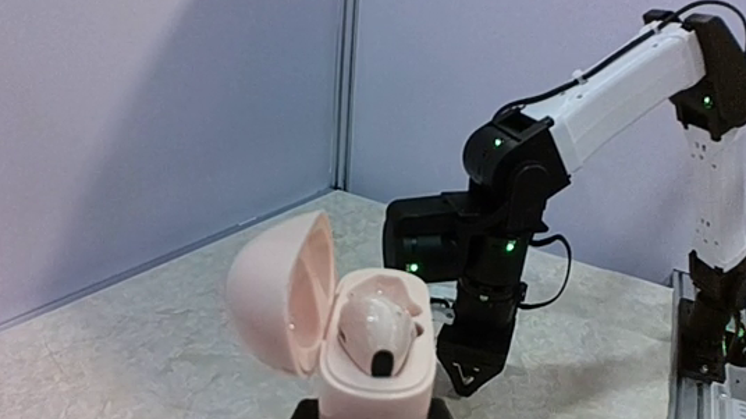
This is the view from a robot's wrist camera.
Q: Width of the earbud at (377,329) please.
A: About 1.3 centimeters.
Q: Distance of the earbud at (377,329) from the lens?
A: About 7.7 centimeters.
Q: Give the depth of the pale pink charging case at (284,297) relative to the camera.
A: About 7.4 centimeters.
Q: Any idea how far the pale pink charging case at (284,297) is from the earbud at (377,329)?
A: About 1.7 centimeters.
